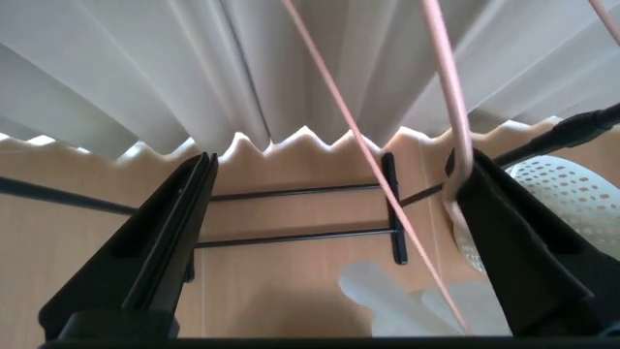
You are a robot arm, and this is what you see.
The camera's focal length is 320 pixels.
Can you tell me which is farther away, pixel (542, 183) or pixel (147, 28)?
=> pixel (542, 183)
please estimate depth for pixel (238, 27)
=> 50.4 centimeters
Which is closer to the camera if you compare pixel (435, 244) and pixel (123, 33)?
=> pixel (123, 33)
Using depth, how far is pixel (147, 28) from pixel (407, 176)?
=> 93.3 centimeters
depth of pixel (492, 124)
=> 108.2 centimeters
Give me the depth of pixel (407, 176).
=> 115.2 centimeters
